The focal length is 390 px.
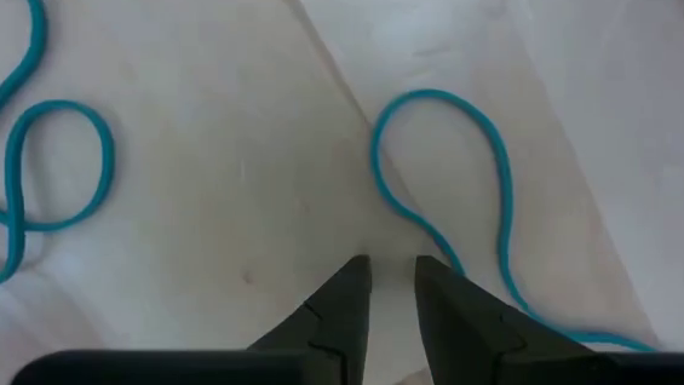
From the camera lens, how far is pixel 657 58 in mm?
93

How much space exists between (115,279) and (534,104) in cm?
10.5

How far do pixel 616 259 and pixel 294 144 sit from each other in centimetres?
9.0

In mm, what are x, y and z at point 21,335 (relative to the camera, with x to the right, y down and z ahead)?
(-76, 34, 94)

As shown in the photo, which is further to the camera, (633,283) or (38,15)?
(633,283)

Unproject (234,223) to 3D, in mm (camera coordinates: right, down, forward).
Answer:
(-24, 7, 88)

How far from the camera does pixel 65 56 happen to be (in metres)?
0.09

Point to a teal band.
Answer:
(505, 190)

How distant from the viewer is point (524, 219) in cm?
9.9

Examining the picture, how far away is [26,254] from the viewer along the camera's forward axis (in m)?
0.09

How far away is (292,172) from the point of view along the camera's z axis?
0.304 ft

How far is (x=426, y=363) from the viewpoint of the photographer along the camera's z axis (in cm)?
10.6

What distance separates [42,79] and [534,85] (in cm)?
10.9

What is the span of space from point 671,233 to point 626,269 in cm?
1.6

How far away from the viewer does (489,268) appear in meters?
0.10

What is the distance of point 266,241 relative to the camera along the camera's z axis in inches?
3.53
